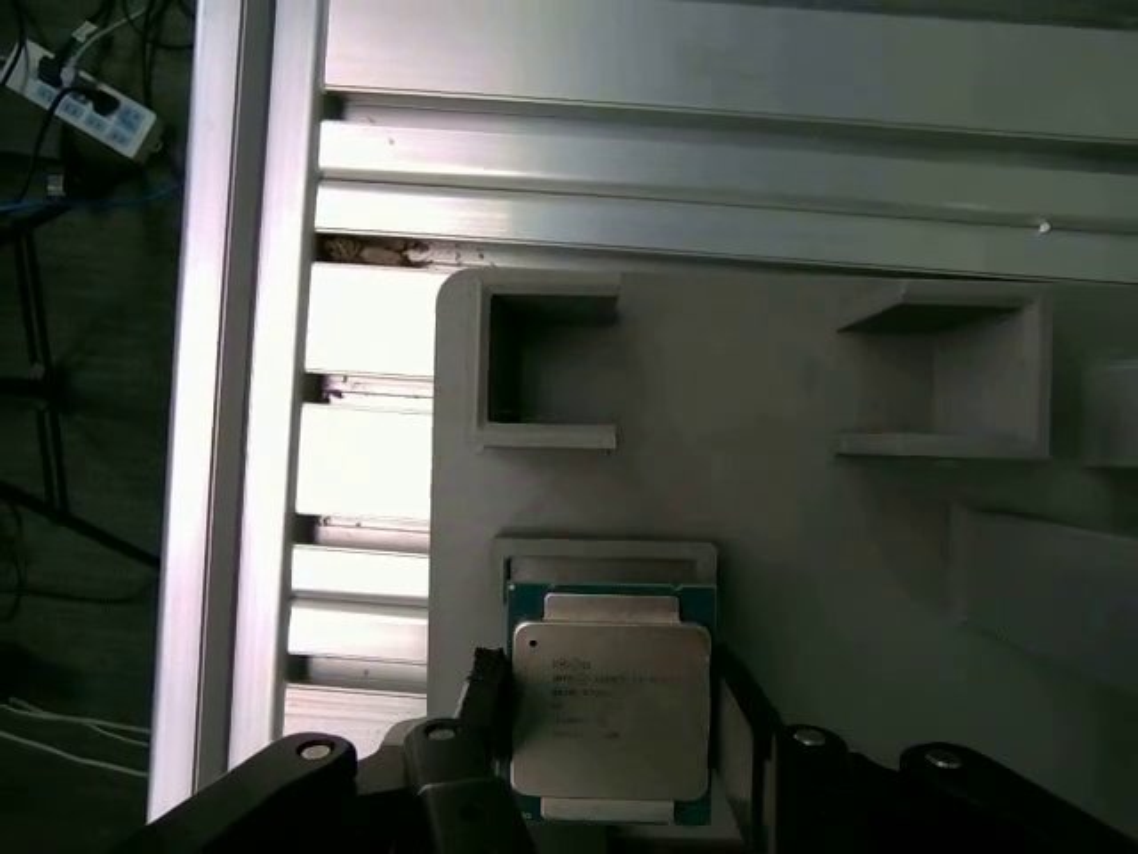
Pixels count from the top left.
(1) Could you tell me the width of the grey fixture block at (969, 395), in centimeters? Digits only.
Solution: 4.6
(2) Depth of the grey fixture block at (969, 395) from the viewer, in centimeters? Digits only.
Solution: 16.9
